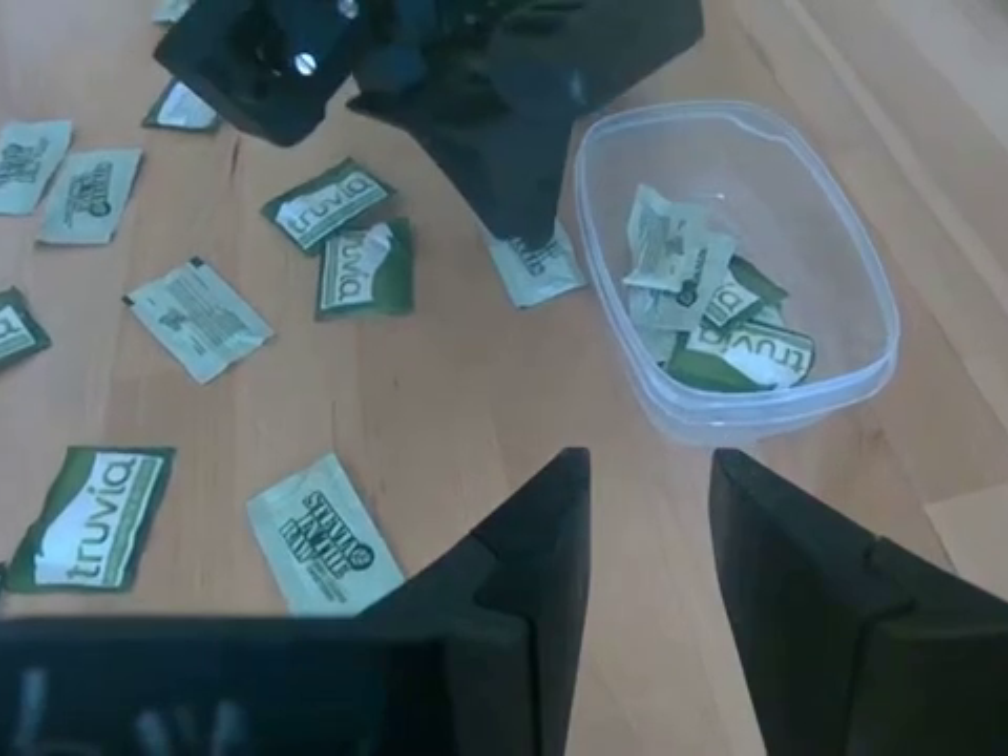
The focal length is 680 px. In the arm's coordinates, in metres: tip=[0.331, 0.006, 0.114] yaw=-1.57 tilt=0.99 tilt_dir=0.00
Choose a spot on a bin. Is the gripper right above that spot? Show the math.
Bin: pixel (838, 250)
Going straight down, the gripper lands at: (624, 671)
Gap right in the picture ≈ 0.087 m
Gap up in the picture ≈ 0.149 m
Picture right, in the arm's axes = (cos(yaw), sin(yaw)) = (cos(-1.57), sin(-1.57)) = (0.001, -1.000)
Picture up, in the arm's axes = (-sin(yaw), cos(yaw)) = (1.000, 0.001)
Move = gap right × picture right + gap up × picture up = 0.087 × (0.001, -1.000) + 0.149 × (1.000, 0.001) = (0.149, -0.087) m
Goal = tip + move = (0.331, 0.006) + (0.149, -0.087) = (0.480, -0.081) m
Distance to move = √(0.149² + (-0.087)²) = 0.173 m
Lined up (within 0.02 m)? 0.173 ≥ 0.02, so no
